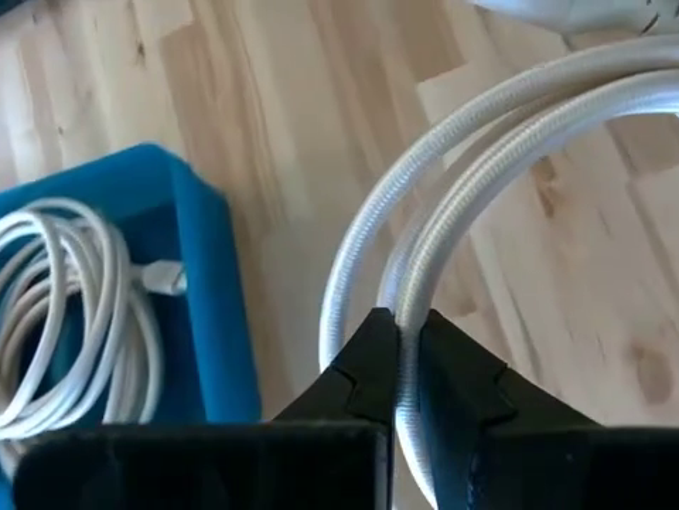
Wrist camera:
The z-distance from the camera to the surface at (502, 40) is 265 millimetres.
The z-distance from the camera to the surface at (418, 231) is 93 millimetres.
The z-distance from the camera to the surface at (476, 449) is 61 millimetres.
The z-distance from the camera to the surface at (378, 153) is 281 millimetres.
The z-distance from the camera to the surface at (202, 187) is 277 millimetres.
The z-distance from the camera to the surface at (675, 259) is 227 millimetres.
